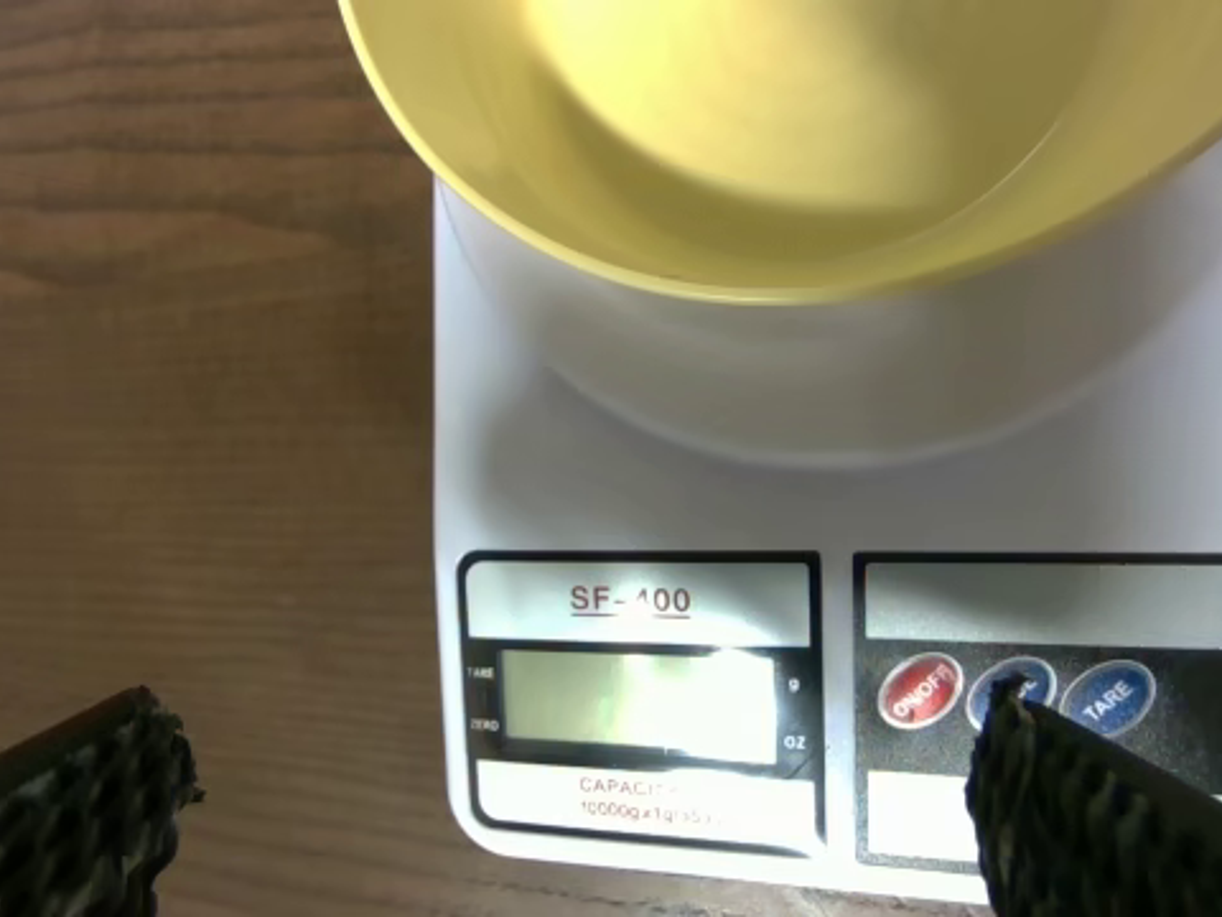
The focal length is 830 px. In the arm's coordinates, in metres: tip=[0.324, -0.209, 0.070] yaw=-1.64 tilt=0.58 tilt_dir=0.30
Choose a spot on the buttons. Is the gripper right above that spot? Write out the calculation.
Buttons: at (1029, 668)
Where the gripper would land: (652, 669)
Error right in the picture ≈ 0.064 m
Error up in the picture ≈ 0.003 m
Picture right, in the arm's axes = (cos(yaw), sin(yaw)) = (cos(-1.64), sin(-1.64)) = (-0.069, -0.998)
Picture up, in the arm's axes = (-sin(yaw), cos(yaw)) = (0.998, -0.069)
Move = error right · picture right + error up · picture up = 0.064 · (-0.069, -0.998) + 0.003 · (0.998, -0.069) = (-0.001, -0.064) m
Goal = tip + move = (0.324, -0.209) + (-0.001, -0.064) = (0.323, -0.273) m
Length of the move = √((-0.001)² + (-0.064)²) = 0.064 m
Lined up (within 0.02 m)? 0.064 ≥ 0.02, so no
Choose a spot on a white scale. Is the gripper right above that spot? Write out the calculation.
White scale: at (630, 459)
Where the gripper would land: (652, 669)
Error right in the picture ≈ -0.004 m
Error up in the picture ≈ 0.038 m
Picture right, in the arm's axes = (cos(yaw), sin(yaw)) = (cos(-1.64), sin(-1.64)) = (-0.069, -0.998)
Picture up, in the arm's axes = (-sin(yaw), cos(yaw)) = (0.998, -0.069)
Move = error right · picture right + error up · picture up = -0.004 · (-0.069, -0.998) + 0.038 · (0.998, -0.069) = (0.038, 0.001) m
Goal = tip + move = (0.324, -0.209) + (0.038, 0.001) = (0.362, -0.208) m
Length of the move = √(0.038² + 0.001²) = 0.038 m
Lined up (within 0.02 m)? 0.038 ≥ 0.02, so no
